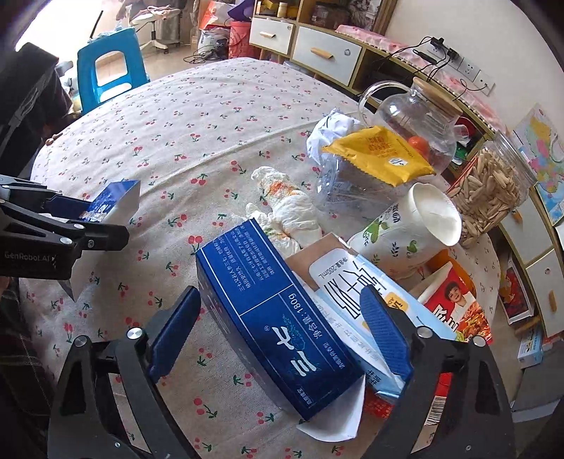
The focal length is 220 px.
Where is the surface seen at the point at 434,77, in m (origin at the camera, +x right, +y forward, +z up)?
(0.520, 0.462, 0.523)

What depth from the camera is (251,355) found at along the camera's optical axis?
95 millimetres

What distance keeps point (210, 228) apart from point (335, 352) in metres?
0.138

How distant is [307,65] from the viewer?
0.812 m

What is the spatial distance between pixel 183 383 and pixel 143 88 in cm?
49.4

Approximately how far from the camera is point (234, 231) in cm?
12.1

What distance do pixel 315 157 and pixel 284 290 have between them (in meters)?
0.160

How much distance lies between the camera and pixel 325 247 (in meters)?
0.152

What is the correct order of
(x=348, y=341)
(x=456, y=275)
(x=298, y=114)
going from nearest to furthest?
(x=348, y=341) < (x=456, y=275) < (x=298, y=114)

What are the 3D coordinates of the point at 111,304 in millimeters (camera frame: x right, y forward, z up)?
(-137, 127, -59)

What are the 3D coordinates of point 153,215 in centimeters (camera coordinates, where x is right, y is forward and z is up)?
(-11.7, 17.3, 1.4)

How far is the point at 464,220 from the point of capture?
214 millimetres

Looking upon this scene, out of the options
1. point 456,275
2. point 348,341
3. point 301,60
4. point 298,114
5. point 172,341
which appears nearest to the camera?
point 172,341

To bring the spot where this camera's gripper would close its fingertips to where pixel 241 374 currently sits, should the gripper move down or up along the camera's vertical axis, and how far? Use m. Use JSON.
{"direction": "down", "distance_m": 0.064}

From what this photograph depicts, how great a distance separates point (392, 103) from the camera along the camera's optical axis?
23.9cm

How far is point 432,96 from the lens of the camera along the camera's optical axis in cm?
18.5

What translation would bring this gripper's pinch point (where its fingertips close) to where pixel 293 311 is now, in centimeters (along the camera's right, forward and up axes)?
(0.5, -2.6, -0.4)

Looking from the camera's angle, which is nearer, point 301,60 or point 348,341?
point 348,341

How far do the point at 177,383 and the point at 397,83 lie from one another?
378 mm

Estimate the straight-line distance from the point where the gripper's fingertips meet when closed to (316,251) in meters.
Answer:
0.037

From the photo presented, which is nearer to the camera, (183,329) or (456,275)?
(183,329)

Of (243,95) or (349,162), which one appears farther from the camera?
(243,95)

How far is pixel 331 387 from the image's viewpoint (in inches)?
3.31

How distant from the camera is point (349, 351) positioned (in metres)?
0.095

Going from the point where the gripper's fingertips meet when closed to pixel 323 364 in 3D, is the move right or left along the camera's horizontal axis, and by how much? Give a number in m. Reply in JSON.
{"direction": "right", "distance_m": 0.019}

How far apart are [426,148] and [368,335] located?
0.855 feet

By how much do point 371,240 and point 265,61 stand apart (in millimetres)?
524
